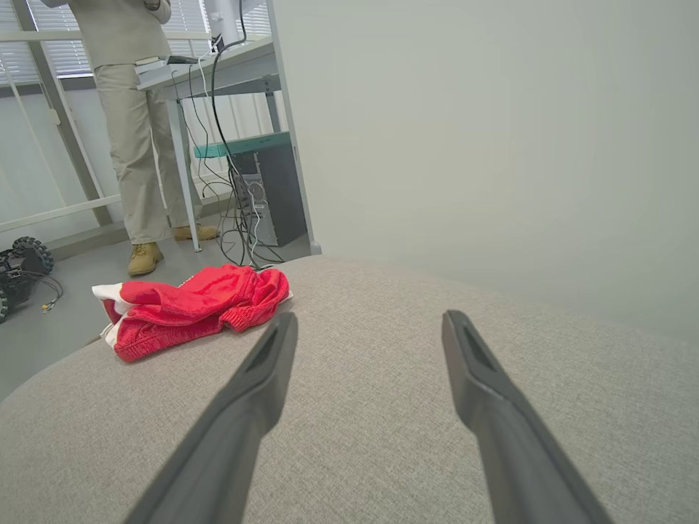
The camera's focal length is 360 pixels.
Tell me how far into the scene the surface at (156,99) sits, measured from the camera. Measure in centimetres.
185.9
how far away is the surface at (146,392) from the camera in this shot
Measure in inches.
12.6
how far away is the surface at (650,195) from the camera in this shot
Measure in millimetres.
486
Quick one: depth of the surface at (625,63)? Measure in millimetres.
462
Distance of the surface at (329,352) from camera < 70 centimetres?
yep
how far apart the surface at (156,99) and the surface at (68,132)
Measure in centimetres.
66.9
